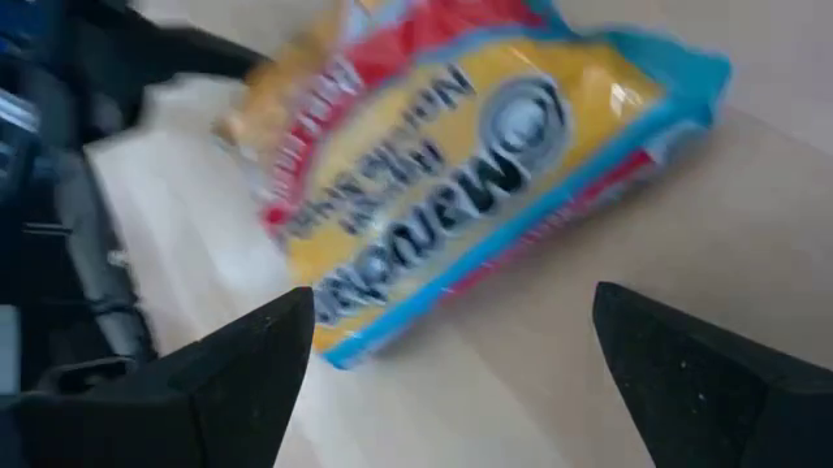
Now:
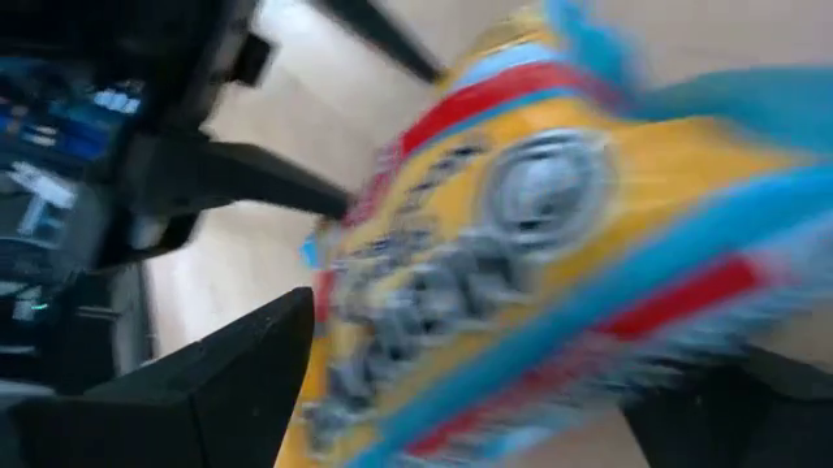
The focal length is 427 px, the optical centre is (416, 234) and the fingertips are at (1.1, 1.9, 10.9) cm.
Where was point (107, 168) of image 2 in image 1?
[50, 51]
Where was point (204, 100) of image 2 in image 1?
out of view
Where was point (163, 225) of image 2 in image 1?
[116, 106]
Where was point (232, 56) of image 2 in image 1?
out of view
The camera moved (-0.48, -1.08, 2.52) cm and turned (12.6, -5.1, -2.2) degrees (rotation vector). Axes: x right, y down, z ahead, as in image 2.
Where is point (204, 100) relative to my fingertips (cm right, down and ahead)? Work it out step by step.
Match in image 1: out of view, so can't triangulate
Estimated depth ≈ 15.3 cm
Right of the camera = (x - centre x) · depth / focal length = (204 - 416) · 15.3 / 427 = -7.6 cm
Down from the camera = (y - centre y) · depth / focal length = (100 - 234) · 15.3 / 427 = -4.8 cm
Offset = (right, down, depth) - fingertips = (-7.6, -4.8, 15.3) - (1.1, 1.9, 10.9) = (-8.7, -6.7, 4.4) cm
Would the fingertips close on that exact spot? no
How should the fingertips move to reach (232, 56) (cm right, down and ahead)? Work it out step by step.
Match in image 1: out of view, so can't triangulate
Estimated depth ≈ 15.4 cm
Right of the camera = (x - centre x) · depth / focal length = (232 - 416) · 15.4 / 427 = -6.6 cm
Down from the camera = (y - centre y) · depth / focal length = (56 - 234) · 15.4 / 427 = -6.4 cm
Offset = (right, down, depth) - fingertips = (-6.6, -6.4, 15.4) - (1.1, 1.9, 10.9) = (-7.7, -8.3, 4.5) cm
Would the fingertips close on that exact spot? no
